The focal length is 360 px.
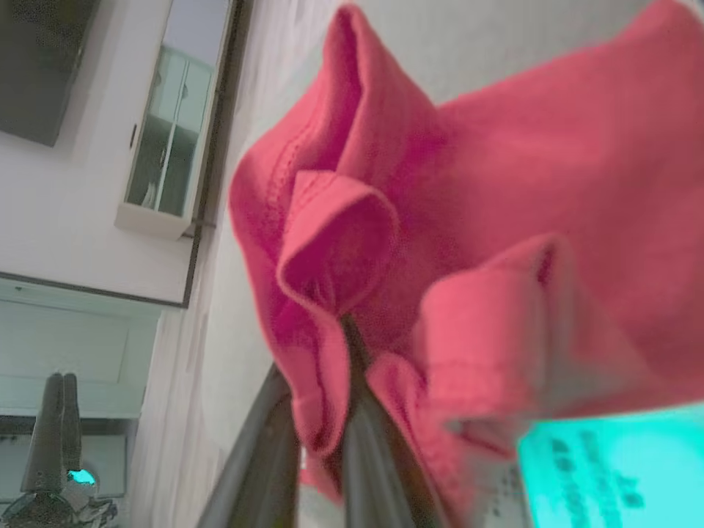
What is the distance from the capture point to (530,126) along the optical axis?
12.6 cm

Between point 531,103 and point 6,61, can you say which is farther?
point 6,61

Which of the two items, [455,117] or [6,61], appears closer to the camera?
[455,117]

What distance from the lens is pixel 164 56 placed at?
6.702 feet

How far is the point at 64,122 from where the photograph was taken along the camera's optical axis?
6.439 feet

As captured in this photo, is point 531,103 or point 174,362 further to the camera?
point 174,362

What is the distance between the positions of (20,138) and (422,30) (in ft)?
8.20

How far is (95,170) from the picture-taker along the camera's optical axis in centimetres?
202.4

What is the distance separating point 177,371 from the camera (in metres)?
1.99

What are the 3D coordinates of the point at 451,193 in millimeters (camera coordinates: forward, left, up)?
(125, -32, 23)

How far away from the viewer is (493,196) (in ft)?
0.40

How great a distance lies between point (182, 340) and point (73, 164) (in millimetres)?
1193

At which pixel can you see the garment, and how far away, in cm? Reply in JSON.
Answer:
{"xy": [509, 205], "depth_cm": 12.2}

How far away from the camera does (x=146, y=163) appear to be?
1.94 meters

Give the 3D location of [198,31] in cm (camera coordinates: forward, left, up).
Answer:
(220.1, 93.7, 142.0)

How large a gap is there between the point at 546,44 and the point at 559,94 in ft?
0.15

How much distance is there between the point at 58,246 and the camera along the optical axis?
1851 mm
